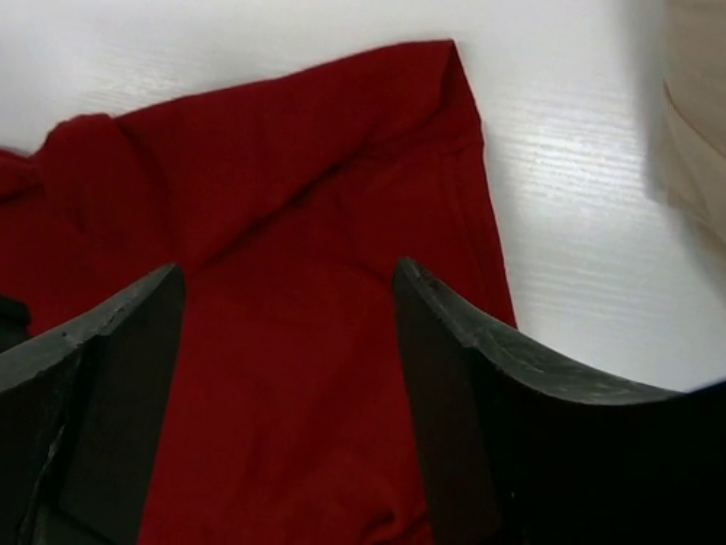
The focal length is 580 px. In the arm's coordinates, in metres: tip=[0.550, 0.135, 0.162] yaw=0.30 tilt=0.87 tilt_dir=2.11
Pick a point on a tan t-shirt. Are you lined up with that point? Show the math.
Tan t-shirt: at (719, 66)
Where the gripper would land if lowered vertically: (366, 232)
Offset right in the image ≈ 0.126 m
Offset up in the image ≈ 0.060 m
Image right, in the arm's axes = (cos(yaw), sin(yaw)) = (cos(0.30), sin(0.30)) = (0.955, 0.296)
Image up, in the arm's axes = (-sin(yaw), cos(yaw)) = (-0.296, 0.955)
Move = offset right × image right + offset up × image up = 0.126 × (0.955, 0.296) + 0.060 × (-0.296, 0.955) = (0.103, 0.095) m
Target = tip + move = (0.550, 0.135) + (0.103, 0.095) = (0.653, 0.230) m
Length of the move = √(0.103² + 0.095²) = 0.140 m
Lined up (within 0.02 m)? 0.140 ≥ 0.02, so no
